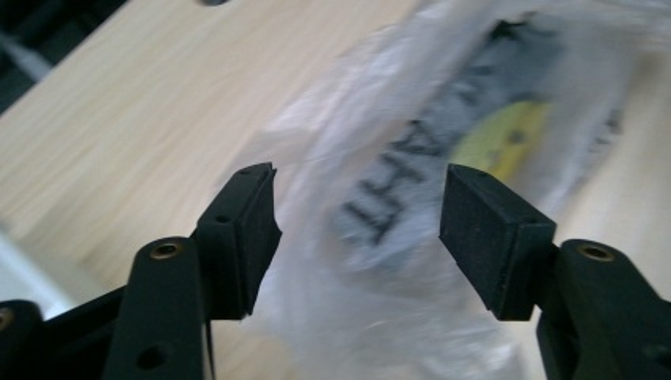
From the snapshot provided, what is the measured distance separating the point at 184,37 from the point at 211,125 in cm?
11.7

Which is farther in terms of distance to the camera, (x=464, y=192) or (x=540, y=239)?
(x=464, y=192)

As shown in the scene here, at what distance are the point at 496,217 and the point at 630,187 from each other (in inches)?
8.93

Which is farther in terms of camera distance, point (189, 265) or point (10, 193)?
point (10, 193)

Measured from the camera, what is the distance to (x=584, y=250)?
0.234ft

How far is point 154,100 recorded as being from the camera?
315 millimetres

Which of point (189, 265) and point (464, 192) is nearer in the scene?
point (189, 265)

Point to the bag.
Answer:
[443,143]

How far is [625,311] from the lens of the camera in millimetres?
56

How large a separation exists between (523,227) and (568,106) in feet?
0.81

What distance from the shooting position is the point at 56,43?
131.7 centimetres

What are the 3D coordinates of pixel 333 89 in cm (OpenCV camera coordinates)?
(-0.2, -8.7, 29.7)

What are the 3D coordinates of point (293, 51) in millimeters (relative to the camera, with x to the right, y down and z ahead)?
(-39, -129, 319)

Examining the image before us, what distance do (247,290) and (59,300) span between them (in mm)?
148

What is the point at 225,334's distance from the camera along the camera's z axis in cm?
23.0

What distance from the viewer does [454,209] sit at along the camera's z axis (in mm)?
102

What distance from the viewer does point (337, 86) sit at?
29.8 cm

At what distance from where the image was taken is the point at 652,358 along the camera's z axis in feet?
0.16
